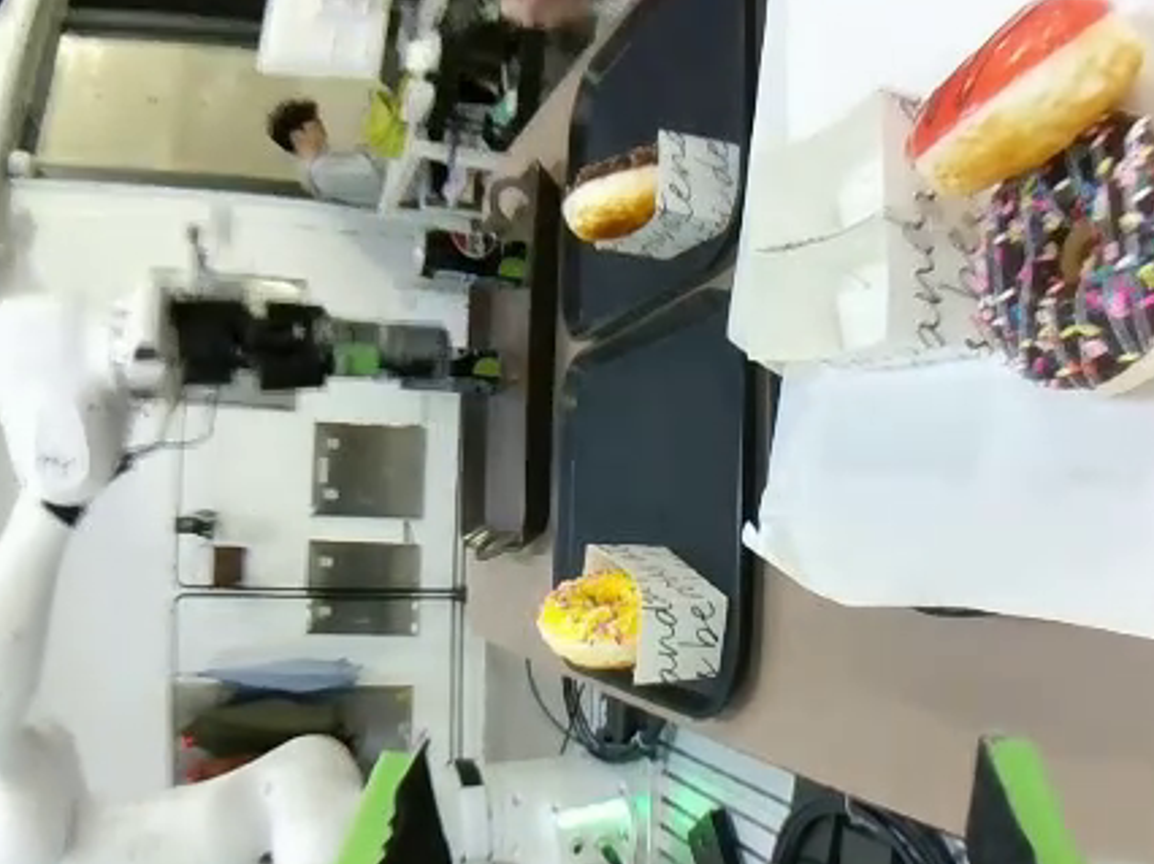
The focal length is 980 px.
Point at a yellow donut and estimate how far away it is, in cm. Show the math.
Position in the image: (586, 621)
Edges: (587, 575), (587, 667)
Span in pixels = 667 − 575 = 92 px
Physical span ≈ 5.7 cm
Depth = focal length × physical span / span in pixels = 980 × 5.7 / 92 = 60.7 cm
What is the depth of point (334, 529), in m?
4.182
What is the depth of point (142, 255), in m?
3.847
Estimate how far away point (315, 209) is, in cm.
411.7
